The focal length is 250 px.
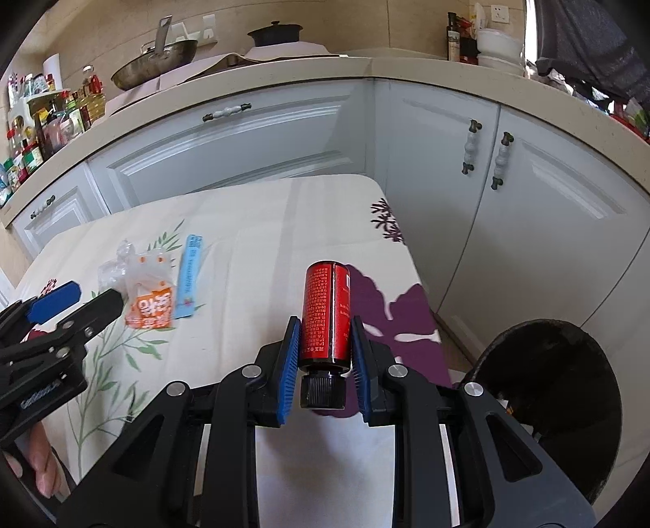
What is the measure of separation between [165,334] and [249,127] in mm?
549

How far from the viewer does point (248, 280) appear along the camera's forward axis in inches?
7.65

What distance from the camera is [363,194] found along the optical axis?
0.280 metres

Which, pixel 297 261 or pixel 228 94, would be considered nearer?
pixel 297 261

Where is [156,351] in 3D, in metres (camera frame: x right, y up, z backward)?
(-0.127, -0.067, -0.148)

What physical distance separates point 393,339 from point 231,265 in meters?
0.146

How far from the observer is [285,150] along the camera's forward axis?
62.4cm

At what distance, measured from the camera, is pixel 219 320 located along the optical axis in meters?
0.168

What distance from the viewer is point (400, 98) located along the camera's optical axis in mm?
524

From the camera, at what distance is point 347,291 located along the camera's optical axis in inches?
4.80

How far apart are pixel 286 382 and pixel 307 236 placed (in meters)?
0.165

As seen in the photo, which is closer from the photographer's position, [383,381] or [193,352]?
[383,381]

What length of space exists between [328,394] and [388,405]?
1.39 inches

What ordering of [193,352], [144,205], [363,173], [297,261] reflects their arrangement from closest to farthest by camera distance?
1. [193,352]
2. [297,261]
3. [144,205]
4. [363,173]

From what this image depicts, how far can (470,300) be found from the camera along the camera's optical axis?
0.576 metres

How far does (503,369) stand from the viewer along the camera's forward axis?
23.7cm

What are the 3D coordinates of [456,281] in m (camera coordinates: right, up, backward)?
(0.351, -0.053, -0.612)

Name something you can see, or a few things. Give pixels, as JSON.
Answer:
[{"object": "cupboard doors", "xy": [548, 195]}]
